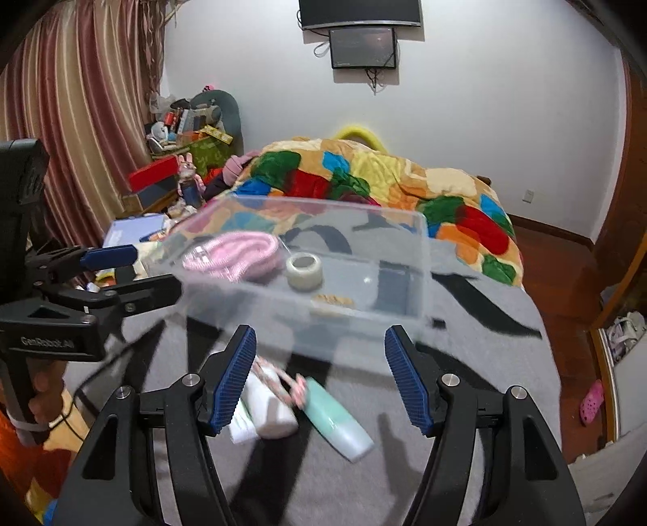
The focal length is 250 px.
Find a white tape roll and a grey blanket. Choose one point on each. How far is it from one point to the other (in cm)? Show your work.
White tape roll: pixel (304, 271), depth ~ 25.9 cm
Grey blanket: pixel (486, 324), depth ~ 21.4 cm
Offset in the image plane ~ 19.8 cm
Depth offset = 25.9 - 21.4 = 4.5 cm
Straight-line distance = sqrt(offset in the image plane**2 + depth offset**2) = sqrt(19.8**2 + 4.5**2) = 20.3 cm
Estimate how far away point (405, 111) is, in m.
1.29
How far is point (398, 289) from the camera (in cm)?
26.6
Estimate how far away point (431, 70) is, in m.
1.04
